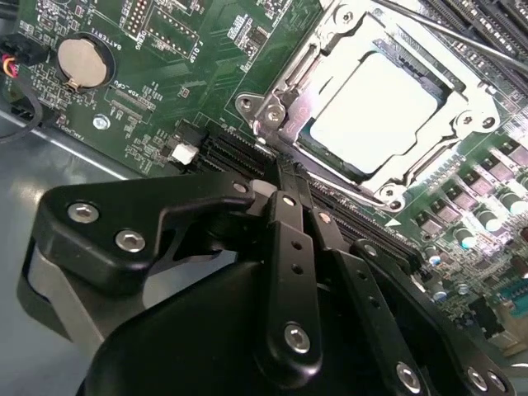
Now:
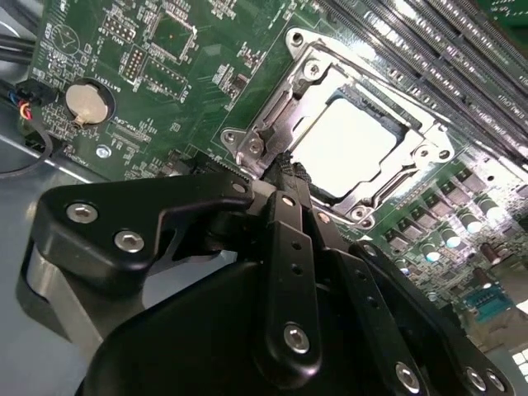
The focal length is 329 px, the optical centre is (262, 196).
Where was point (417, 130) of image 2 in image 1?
[461, 93]
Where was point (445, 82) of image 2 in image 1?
[496, 35]
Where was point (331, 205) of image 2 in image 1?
[358, 184]
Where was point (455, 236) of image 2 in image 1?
[495, 218]
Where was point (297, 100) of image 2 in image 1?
[325, 56]
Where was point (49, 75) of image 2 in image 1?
[39, 30]
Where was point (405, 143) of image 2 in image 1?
[446, 108]
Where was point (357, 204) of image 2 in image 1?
[387, 181]
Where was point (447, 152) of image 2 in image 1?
[492, 119]
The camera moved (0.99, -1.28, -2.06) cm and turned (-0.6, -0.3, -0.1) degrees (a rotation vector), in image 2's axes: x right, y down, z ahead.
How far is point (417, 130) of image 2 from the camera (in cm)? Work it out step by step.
Match in image 1: (461, 93)
Lens distortion: small
Without the rotation = (461, 93) rotated by (0.6, 0.3, 0.1) degrees = (464, 89)
Shift in x = 464 - 417 = 47 px
Pixels from centre = 464 - 262 = 202 px
Depth = (focal length * move right - pixels from centre * move ahead) / shift = (329 * 0.99 - 202 * (-2.06)) / 47 = (325.71 - (-416.12)) / 47 = 741.83 / 47 = 15.8 cm
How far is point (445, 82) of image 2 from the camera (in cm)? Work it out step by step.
Match in image 1: (496, 35)
Lens distortion: small
Without the rotation = (496, 35) rotated by (0.6, 0.3, 0.1) degrees = (500, 31)
Shift in x = 500 - 445 = 55 px
Pixels from centre = 500 - 262 = 238 px
Depth = (focal length * move right - pixels from centre * move ahead) / shift = (329 * 0.99 - 238 * (-2.06)) / 55 = (325.71 - (-490.28)) / 55 = 815.99 / 55 = 14.8 cm
